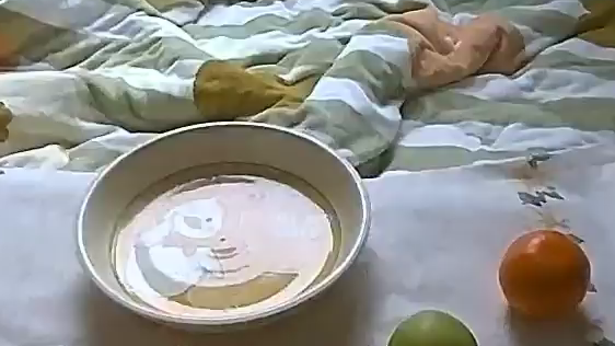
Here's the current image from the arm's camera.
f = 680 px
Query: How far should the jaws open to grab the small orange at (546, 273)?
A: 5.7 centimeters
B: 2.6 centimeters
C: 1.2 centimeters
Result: A
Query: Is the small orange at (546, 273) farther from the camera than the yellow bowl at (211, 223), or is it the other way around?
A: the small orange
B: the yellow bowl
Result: B
